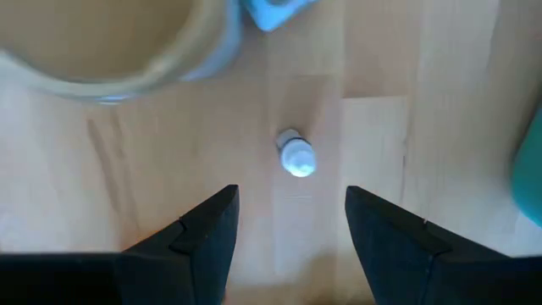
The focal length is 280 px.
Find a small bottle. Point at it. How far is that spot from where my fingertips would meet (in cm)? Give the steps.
Where the fingertips would meet: pixel (296, 198), depth ≈ 10.9 cm
Small bottle: pixel (296, 152), depth ≈ 14.4 cm
Ahead = object depth - fingertip depth = 14.4 - 10.9 = 3.5 cm
Right of the fingertips ≈ 0.4 cm
Down from the fingertips ≈ -1.8 cm
Straight-line distance = √(ahead² + right² + down²) = √(3.5² + 0.4² + (-1.8)²) = 4.0 cm
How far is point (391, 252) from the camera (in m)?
0.07
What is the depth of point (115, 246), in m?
0.20
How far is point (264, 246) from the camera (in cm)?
20.3
